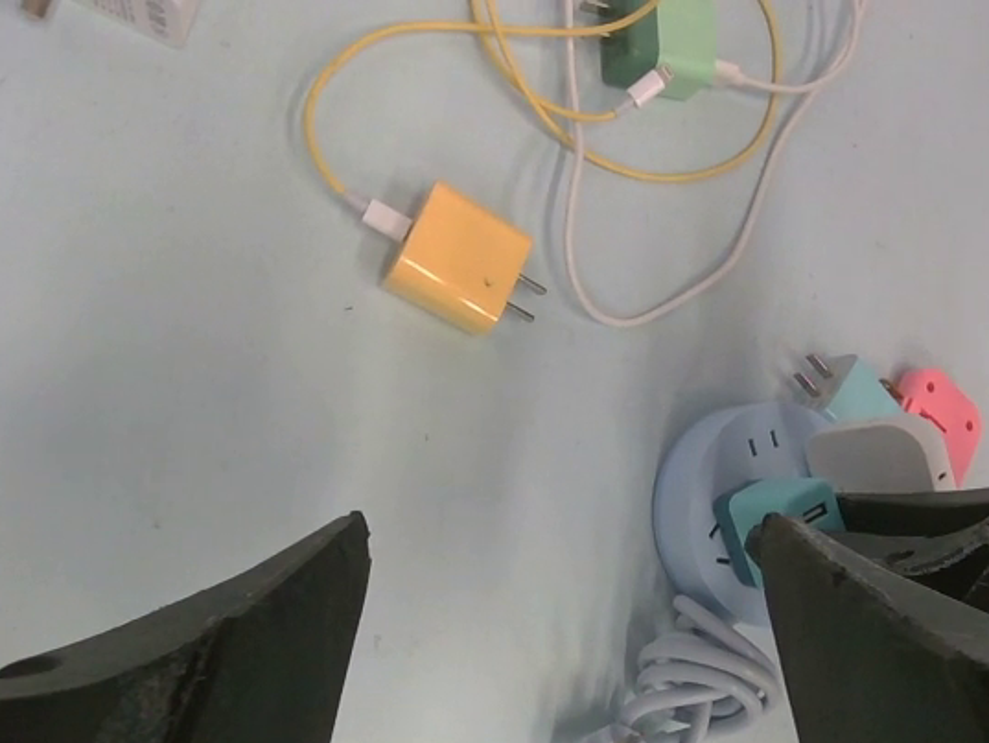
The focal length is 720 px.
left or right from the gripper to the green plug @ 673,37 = Right.
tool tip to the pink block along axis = 0.18 metres.
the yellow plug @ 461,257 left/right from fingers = 0.04 metres left.
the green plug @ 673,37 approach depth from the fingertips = 0.25 metres.
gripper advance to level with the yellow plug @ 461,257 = 0.14 metres.
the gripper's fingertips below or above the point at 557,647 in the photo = Above.
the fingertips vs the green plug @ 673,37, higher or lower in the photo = Lower.
